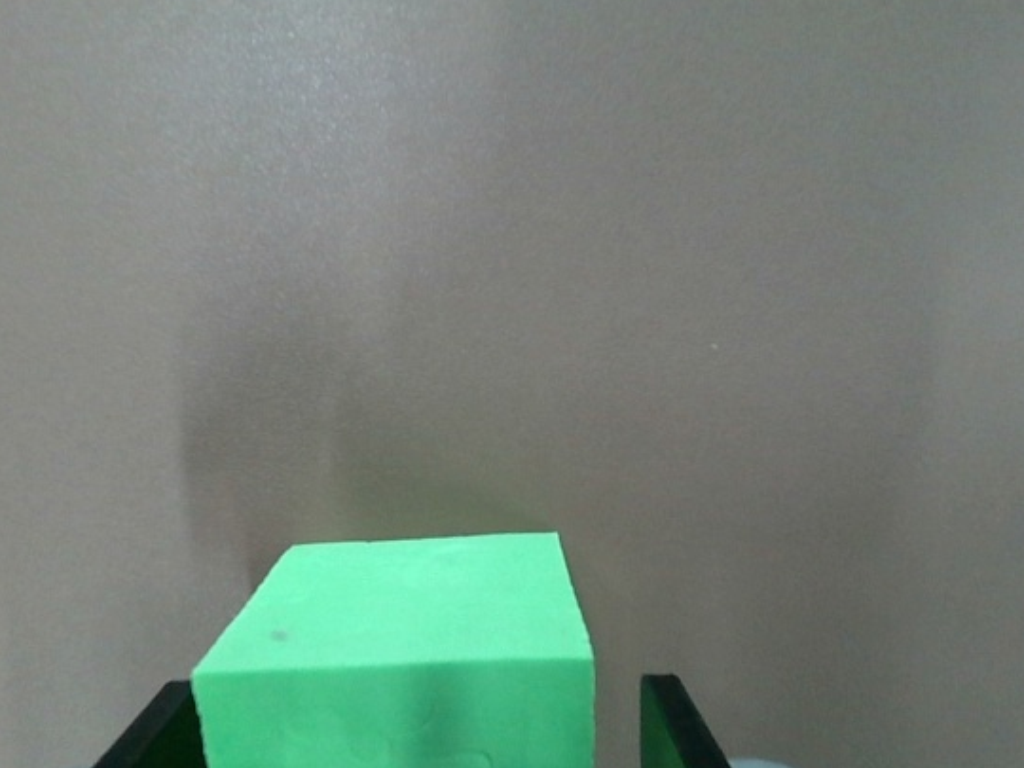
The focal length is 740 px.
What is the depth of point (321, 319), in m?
0.163
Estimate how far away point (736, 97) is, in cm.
15.3
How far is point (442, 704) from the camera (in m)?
0.110
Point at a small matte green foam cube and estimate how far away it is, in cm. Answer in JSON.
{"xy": [395, 698], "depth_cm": 11.0}
